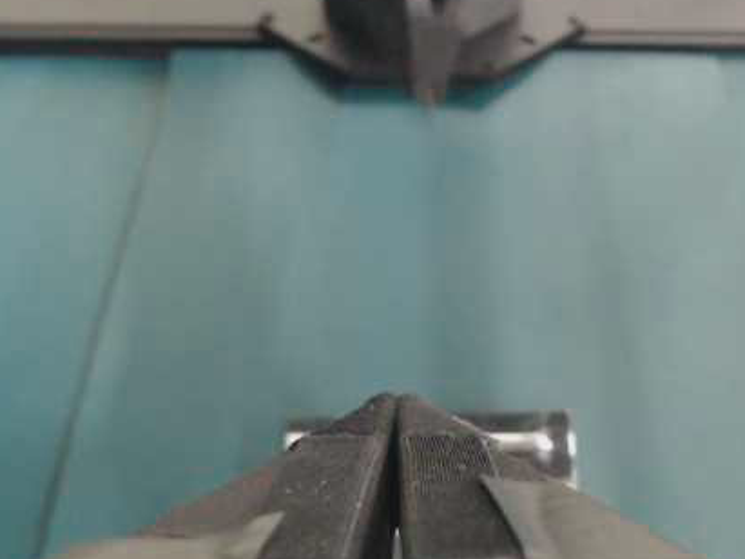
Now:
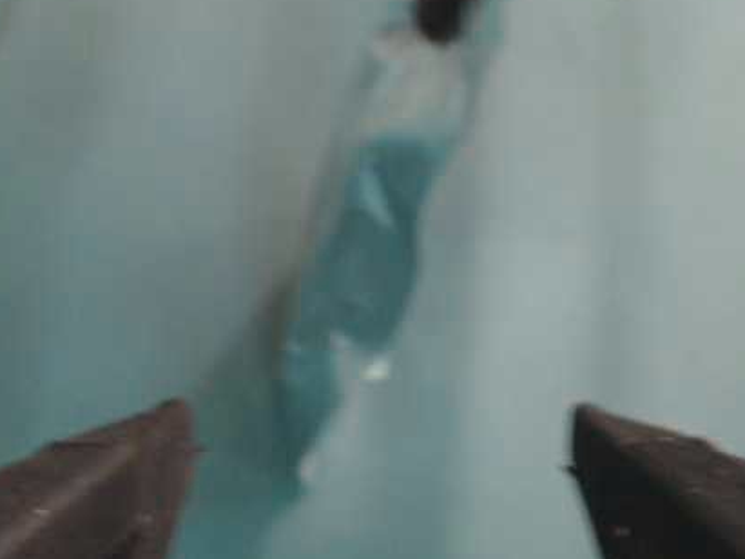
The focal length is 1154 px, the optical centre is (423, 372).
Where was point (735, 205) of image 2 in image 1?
[719, 406]
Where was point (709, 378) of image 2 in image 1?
out of view
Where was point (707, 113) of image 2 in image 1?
[683, 327]
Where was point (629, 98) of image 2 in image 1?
[611, 328]
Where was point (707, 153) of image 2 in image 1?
[688, 363]
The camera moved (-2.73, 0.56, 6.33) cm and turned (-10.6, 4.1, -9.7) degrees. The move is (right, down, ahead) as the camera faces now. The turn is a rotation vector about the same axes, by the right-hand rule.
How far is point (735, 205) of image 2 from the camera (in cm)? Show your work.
In image 1: (719, 406)
Lens distortion: small
Corrected for the turn = (719, 406) rotated by (10.6, -4.1, 9.7) degrees = (643, 236)
Parallax in x = 643 - 735 = -92 px
Pixels from centre = 643 - 423 = 220 px
Depth = (focal length * move right - pixels from centre * move ahead) / parallax = (1154 * (-2.73) - 220 * 6.33) / (-92) = (-3150.42 - 1392.6) / (-92) = -4543.02 / (-92) = 49.4 cm
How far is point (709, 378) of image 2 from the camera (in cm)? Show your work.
In image 1: out of view, so can't triangulate
Depth by eye: about 43.8 cm
